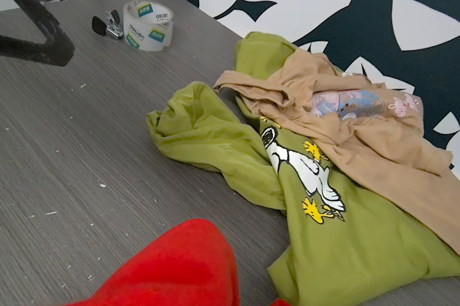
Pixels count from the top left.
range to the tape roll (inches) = 19.2
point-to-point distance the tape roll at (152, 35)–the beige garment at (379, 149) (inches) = 15.8
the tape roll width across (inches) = 3.3
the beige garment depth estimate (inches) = 15.4
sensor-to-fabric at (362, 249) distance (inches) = 10.8
